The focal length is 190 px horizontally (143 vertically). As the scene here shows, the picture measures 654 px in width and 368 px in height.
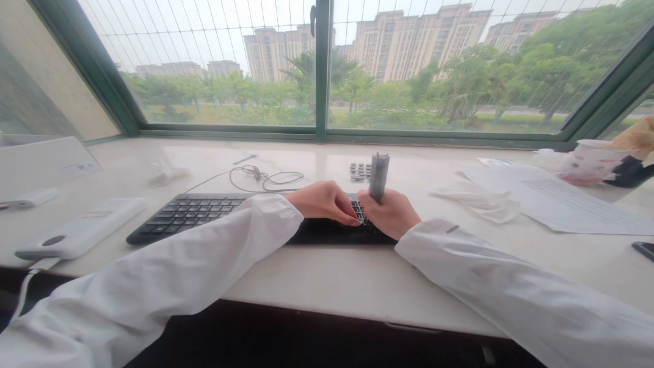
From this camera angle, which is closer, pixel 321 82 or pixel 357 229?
pixel 357 229

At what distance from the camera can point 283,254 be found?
0.264 metres

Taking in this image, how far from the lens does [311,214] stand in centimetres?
27.7

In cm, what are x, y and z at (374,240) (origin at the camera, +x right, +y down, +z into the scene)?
(7.4, 11.7, 30.2)

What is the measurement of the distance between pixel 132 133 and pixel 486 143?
5.445 feet

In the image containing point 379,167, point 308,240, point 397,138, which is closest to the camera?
point 379,167

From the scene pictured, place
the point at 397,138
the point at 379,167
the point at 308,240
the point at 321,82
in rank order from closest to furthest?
1. the point at 379,167
2. the point at 308,240
3. the point at 321,82
4. the point at 397,138

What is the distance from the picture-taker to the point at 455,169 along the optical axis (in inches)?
21.96

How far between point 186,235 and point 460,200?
46.6 centimetres

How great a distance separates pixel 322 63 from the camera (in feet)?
2.061

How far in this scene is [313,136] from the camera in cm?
79.4

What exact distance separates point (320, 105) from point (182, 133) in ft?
2.289

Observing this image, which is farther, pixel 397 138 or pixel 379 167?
pixel 397 138

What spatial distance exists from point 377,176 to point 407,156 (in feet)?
1.609

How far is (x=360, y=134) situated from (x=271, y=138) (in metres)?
0.392

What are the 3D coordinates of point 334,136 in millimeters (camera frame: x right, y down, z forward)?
(32, -263, 798)

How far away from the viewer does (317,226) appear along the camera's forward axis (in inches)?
11.63

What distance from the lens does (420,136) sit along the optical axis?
80.0cm

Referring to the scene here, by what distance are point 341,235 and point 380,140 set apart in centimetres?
66.0

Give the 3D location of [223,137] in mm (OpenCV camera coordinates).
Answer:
(-492, -293, 873)

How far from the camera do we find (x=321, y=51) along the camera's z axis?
616 mm

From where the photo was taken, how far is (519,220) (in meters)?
0.350

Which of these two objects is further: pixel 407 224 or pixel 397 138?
pixel 397 138
